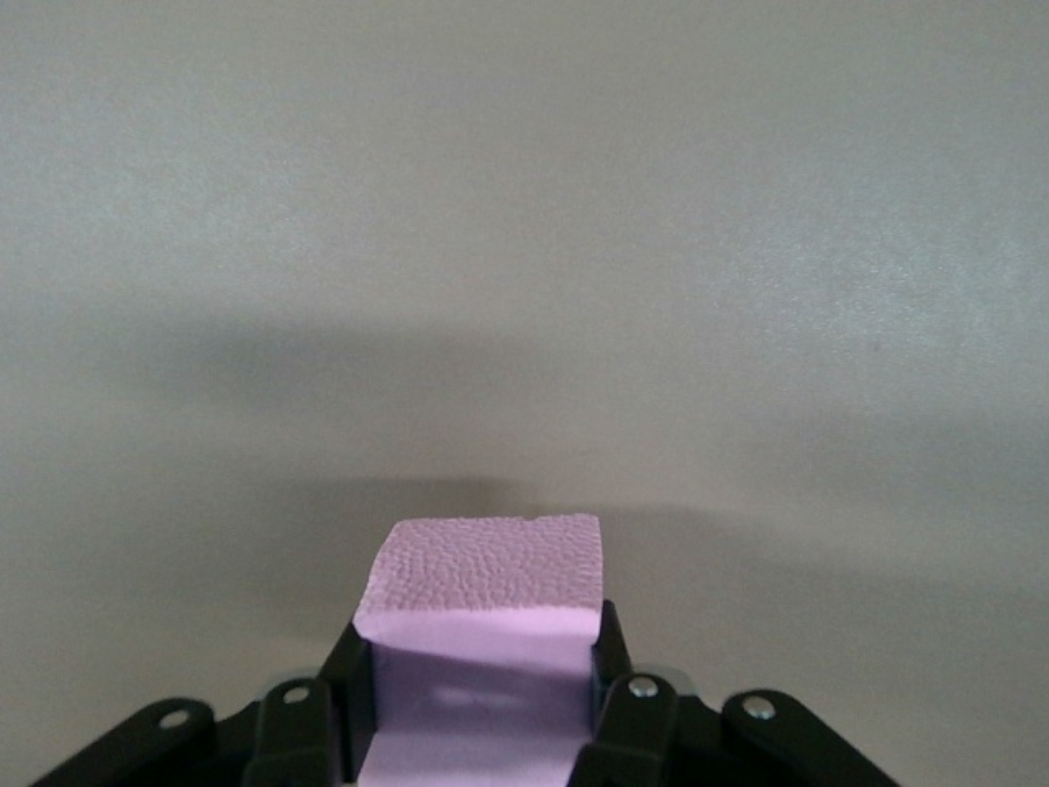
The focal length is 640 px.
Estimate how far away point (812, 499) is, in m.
0.24
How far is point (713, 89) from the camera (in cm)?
22.5
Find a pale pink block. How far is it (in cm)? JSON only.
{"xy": [479, 610], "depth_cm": 13.6}
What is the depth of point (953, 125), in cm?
22.0
